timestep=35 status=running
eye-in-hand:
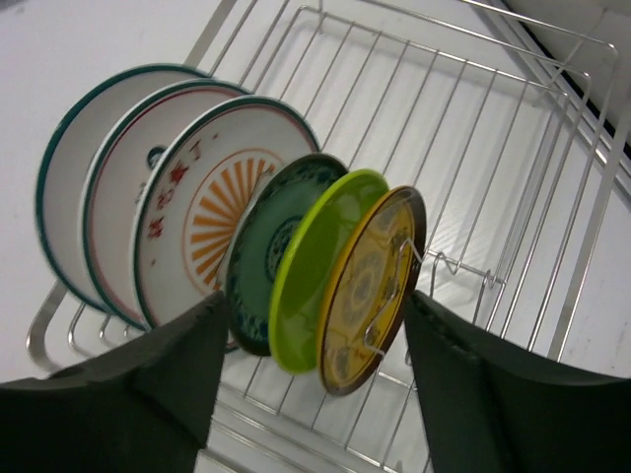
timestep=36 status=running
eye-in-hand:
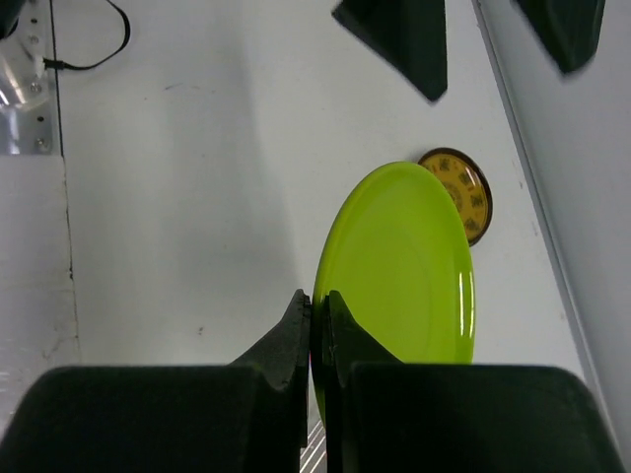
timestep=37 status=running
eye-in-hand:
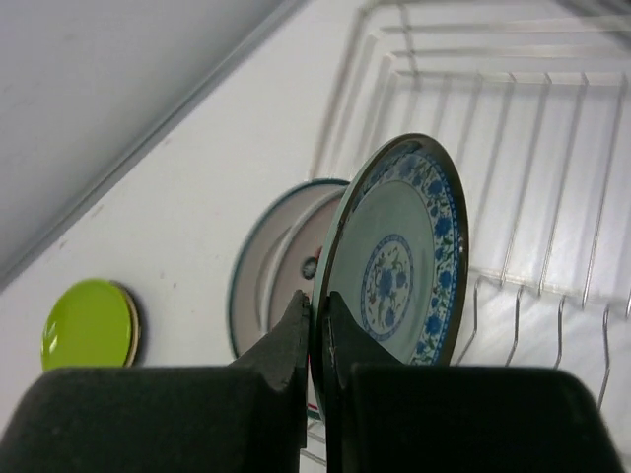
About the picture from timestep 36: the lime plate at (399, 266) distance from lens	199 millimetres
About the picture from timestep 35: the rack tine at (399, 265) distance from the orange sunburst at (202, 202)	141 millimetres
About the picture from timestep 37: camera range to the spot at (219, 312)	443 millimetres
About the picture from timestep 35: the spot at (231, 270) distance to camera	222 millimetres
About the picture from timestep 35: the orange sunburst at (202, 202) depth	234 millimetres
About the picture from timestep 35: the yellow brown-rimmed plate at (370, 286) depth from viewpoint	258 millimetres
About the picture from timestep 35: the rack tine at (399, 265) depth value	278 millimetres
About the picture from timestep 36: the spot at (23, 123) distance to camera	396 millimetres
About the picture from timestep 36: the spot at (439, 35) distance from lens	218 millimetres
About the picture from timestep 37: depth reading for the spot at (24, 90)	485 millimetres
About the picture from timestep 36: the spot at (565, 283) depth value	662 millimetres
